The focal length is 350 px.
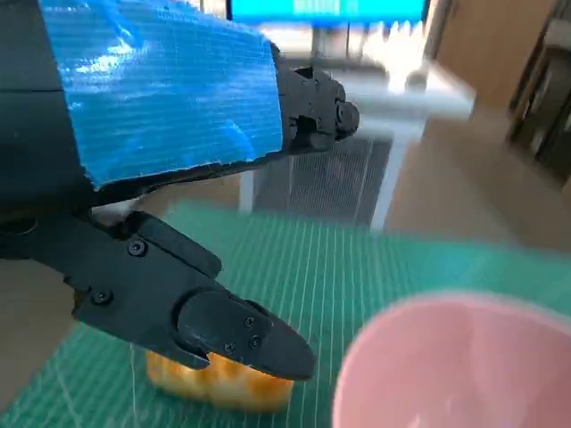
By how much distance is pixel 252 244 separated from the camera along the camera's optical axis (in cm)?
41.2

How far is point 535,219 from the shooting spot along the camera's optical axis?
1.851 meters

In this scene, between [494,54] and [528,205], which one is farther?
[494,54]

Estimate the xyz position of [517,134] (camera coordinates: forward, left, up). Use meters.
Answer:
(2.770, -1.866, 0.656)

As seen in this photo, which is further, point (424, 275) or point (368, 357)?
point (424, 275)

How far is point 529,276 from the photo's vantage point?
1.340ft

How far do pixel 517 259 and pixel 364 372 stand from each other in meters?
0.354

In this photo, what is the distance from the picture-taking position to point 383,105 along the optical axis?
3.174 ft

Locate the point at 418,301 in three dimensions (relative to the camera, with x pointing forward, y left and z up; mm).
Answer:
(221, -85, -54)

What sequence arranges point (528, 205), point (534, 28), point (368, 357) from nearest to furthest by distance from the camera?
point (368, 357)
point (528, 205)
point (534, 28)

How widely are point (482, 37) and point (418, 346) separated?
154.10 inches

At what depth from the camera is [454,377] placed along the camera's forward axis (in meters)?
0.241

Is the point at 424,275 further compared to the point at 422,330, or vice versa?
the point at 424,275

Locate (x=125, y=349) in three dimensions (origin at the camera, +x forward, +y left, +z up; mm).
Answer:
(277, 127, -106)

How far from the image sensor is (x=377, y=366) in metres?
0.202

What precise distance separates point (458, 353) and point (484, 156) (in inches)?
110.81

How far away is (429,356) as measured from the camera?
0.233 metres

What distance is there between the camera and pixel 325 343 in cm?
30.2

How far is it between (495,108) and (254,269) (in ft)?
12.022

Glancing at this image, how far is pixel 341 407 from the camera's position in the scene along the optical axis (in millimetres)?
157

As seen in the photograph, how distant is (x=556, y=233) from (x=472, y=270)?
1770 mm

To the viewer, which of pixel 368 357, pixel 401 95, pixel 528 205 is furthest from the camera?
pixel 528 205

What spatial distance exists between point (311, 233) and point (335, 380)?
0.202m
